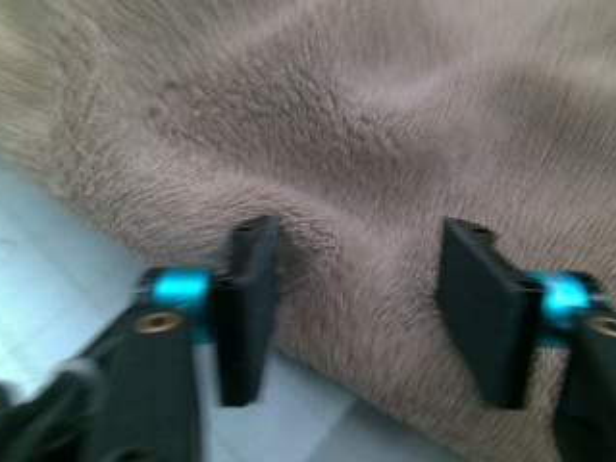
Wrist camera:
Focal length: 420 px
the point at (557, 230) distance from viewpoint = 0.124 meters
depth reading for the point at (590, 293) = 0.075 meters
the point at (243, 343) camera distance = 0.074 meters
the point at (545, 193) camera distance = 0.131 meters
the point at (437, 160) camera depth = 0.137 meters
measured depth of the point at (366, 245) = 0.116 meters
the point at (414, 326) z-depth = 0.099 meters
